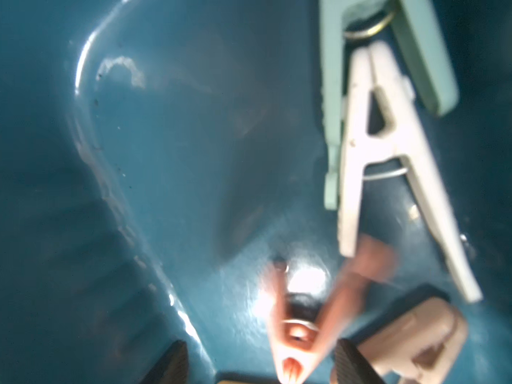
For a robot that picked up the tan clothespin at (417, 347), which way would it carry it to reach the dark teal bin at (124, 164), left or right in the frame? left
Is the tan clothespin at (417, 347) narrow enough to fit between gripper fingers opened all the way to 7cm? Yes.
To get the dark teal bin at (124, 164) onto the tan clothespin at (417, 347), is the required image direction down or up? down
